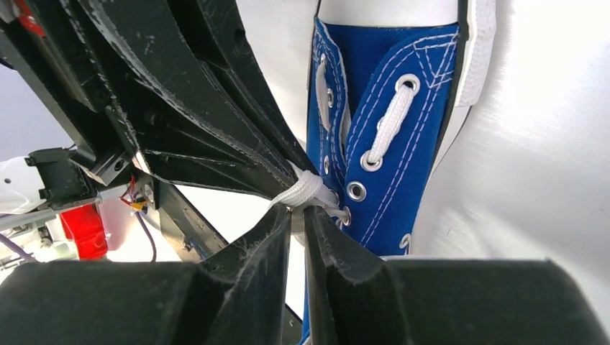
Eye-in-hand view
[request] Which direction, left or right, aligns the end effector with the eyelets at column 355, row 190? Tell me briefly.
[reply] With the gripper as reference, the eyelets at column 355, row 190 sits to the right.
